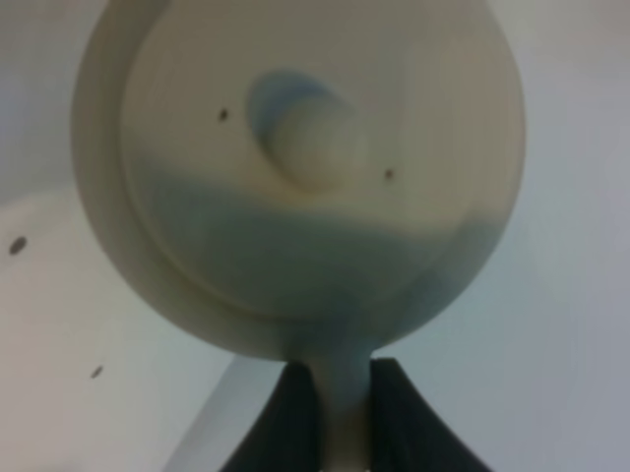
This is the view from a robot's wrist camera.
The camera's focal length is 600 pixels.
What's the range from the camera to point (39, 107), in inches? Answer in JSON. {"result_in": 6.8}
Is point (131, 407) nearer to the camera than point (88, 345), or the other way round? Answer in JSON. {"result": "point (88, 345)"}
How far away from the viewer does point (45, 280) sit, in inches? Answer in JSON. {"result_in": 8.9}
